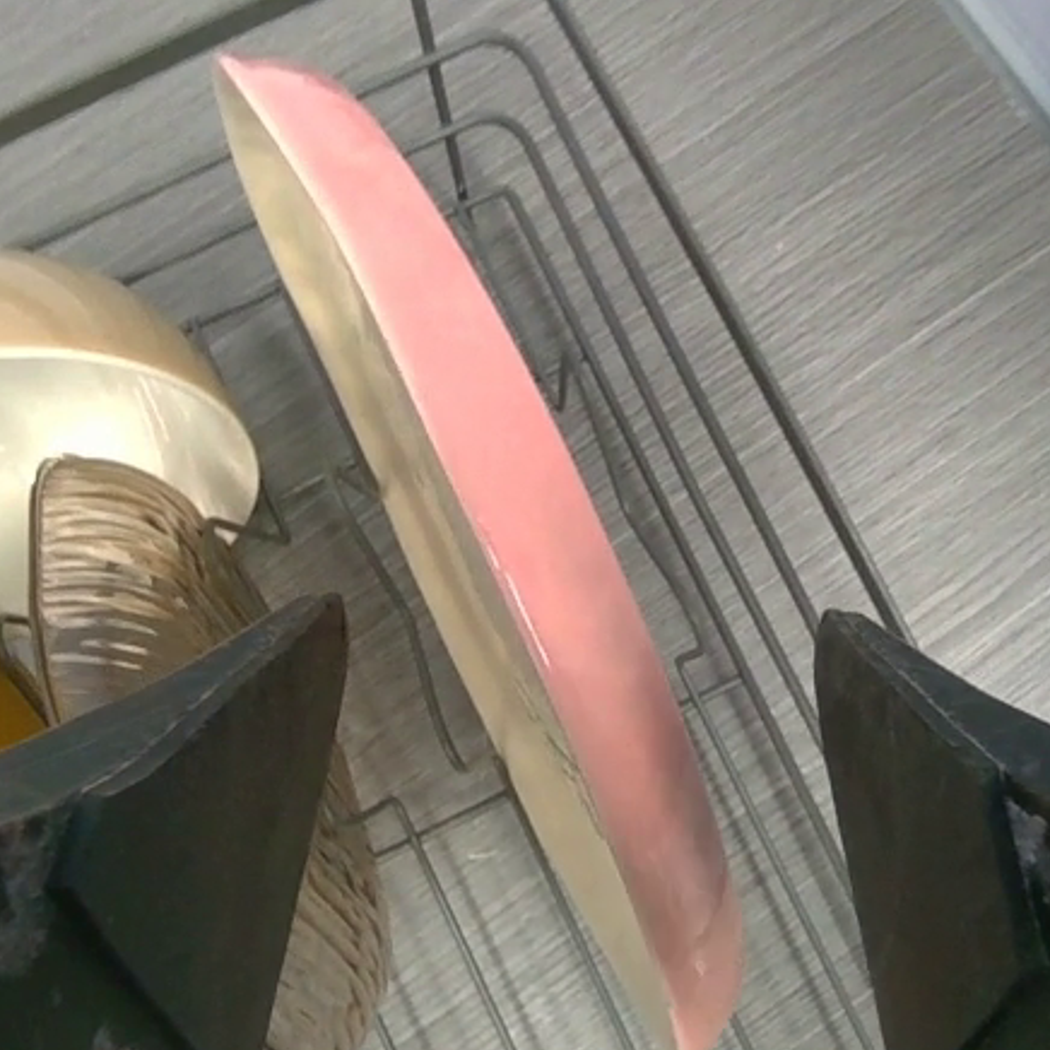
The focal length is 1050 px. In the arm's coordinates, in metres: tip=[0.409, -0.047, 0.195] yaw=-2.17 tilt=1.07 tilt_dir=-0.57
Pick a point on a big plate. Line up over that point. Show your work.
Big plate: at (482, 485)
Going straight down, the gripper lands at: (572, 629)
Offset right in the picture ≈ -0.008 m
Offset up in the picture ≈ 0.014 m
Picture right, in the arm's axes = (cos(yaw), sin(yaw)) = (cos(-2.17), sin(-2.17)) = (-0.564, -0.826)
Picture up, in the arm's axes = (-sin(yaw), cos(yaw)) = (0.826, -0.564)
Move = offset right × picture right + offset up × picture up = -0.008 × (-0.564, -0.826) + 0.014 × (0.826, -0.564) = (0.016, -0.001) m
Target = tip + move = (0.409, -0.047) + (0.016, -0.001) = (0.425, -0.048) m
Length of the move = √(0.016² + (-0.001)²) = 0.016 m
Lined up before the move (within 0.02 m)? 0.016 < 0.02, so yes
